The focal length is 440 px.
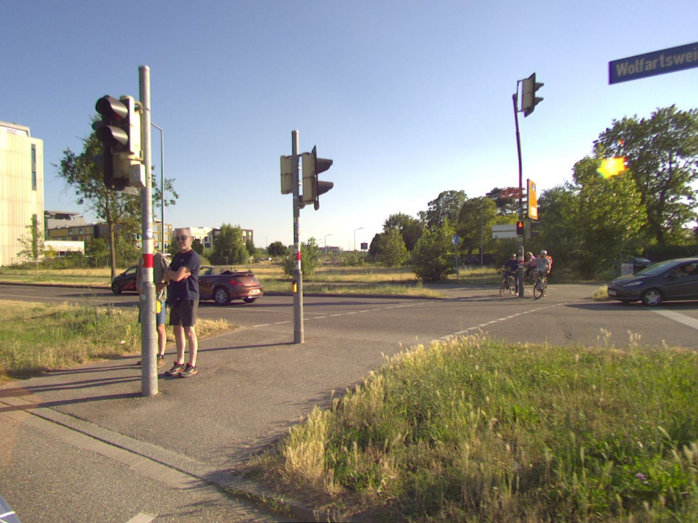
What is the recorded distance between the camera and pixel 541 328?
28.0ft

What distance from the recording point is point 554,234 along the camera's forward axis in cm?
2666

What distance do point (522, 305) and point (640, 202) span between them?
58.2 ft

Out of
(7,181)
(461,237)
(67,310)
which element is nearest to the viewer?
(67,310)

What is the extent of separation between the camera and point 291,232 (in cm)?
722

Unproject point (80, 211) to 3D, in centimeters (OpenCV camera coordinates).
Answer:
(-1870, -337, 2891)

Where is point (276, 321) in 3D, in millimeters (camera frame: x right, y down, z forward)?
(-1570, 1249, 9244)

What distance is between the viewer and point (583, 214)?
87.2 feet

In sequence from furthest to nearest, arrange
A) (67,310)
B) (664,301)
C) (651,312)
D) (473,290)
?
(473,290)
(664,301)
(651,312)
(67,310)

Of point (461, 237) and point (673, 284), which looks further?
point (461, 237)

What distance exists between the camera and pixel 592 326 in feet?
28.5

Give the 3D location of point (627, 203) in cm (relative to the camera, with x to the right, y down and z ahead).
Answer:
(1620, -329, 2674)

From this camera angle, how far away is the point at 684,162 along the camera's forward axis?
60384 millimetres

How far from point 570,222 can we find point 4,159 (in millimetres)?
87011

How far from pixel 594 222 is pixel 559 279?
4507 mm

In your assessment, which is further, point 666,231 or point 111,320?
point 666,231

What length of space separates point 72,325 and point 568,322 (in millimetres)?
10007

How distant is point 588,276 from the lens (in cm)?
2716

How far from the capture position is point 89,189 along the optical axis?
30.0 meters

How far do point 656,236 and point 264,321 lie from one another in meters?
67.7

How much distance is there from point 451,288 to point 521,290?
9.88 feet

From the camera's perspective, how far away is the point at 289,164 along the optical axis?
728 cm

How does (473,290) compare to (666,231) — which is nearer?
(473,290)
